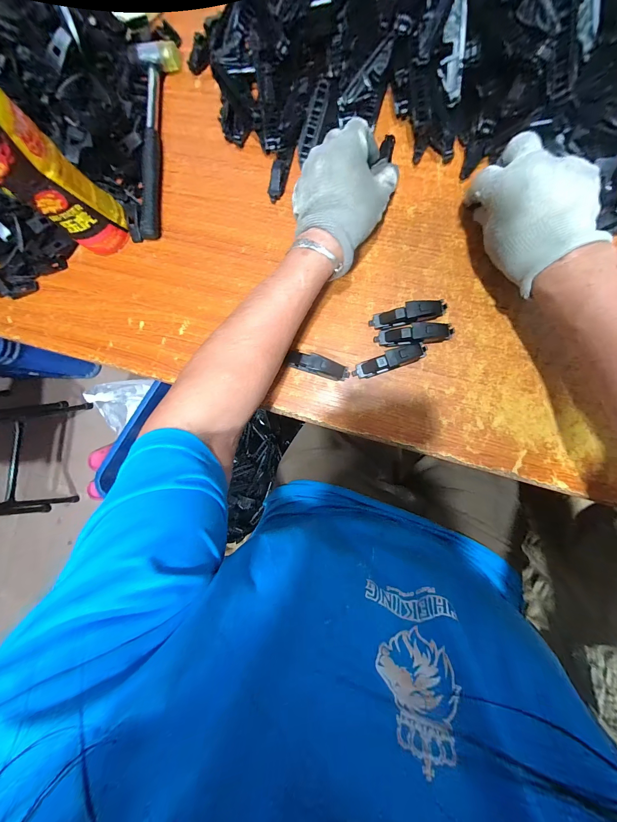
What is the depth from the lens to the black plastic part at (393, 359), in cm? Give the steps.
Opposite edges: (352, 373), (426, 348)
True size parallel to the image plane ≈ 8.5 cm
Apparent size = √((426 - 352)² + (373 - 348)²) = 78 px
Focal length ≈ 290 px
Depth = focal length × true size / apparent size = 290 × 8.5 / 78 = 31.6 cm
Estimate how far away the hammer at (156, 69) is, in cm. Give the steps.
Opposite edges: (147, 41), (159, 239)
True size parallel to the image plane ≈ 24.9 cm
Apparent size = √((159 - 147)² + (239 - 41)²) = 198 px
Depth = focal length × true size / apparent size = 290 × 24.9 / 198 = 36.5 cm
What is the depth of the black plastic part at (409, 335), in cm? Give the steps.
Opposite edges: (374, 337), (453, 332)
True size parallel to the image plane ≈ 8.6 cm
Apparent size = √((453 - 374)² + (337 - 332)²) = 79 px
Depth = focal length × true size / apparent size = 290 × 8.6 / 79 = 31.6 cm
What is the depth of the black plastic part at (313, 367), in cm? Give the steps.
Opposite edges: (288, 356), (349, 375)
True size parallel to the image plane ≈ 7.4 cm
Apparent size = √((349 - 288)² + (375 - 356)²) = 64 px
Depth = focal length × true size / apparent size = 290 × 7.4 / 64 = 33.5 cm
